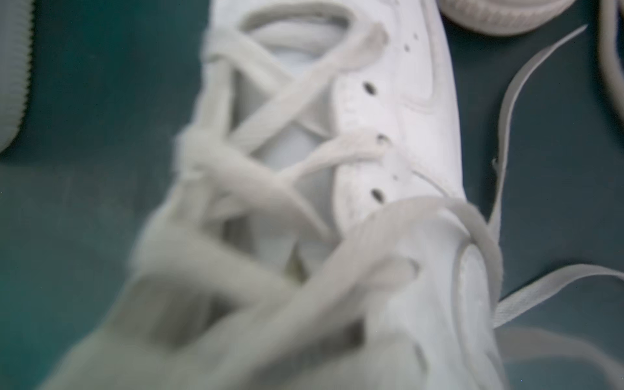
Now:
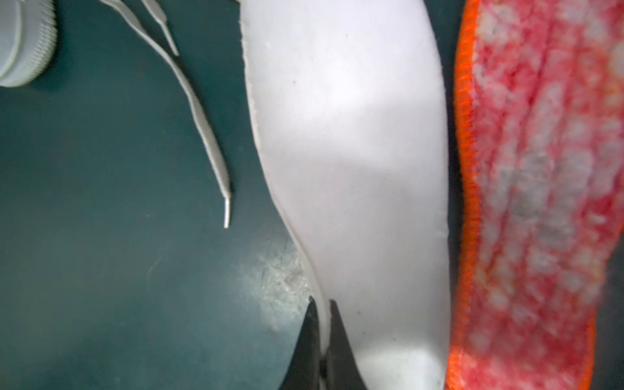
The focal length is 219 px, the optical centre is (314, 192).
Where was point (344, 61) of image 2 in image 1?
out of view
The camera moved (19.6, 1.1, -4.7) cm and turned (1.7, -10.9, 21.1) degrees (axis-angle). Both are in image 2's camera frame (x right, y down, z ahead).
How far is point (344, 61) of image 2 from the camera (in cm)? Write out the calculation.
Same point in image 1: out of view, so can't triangulate
Depth by eye ≈ 9.1 cm
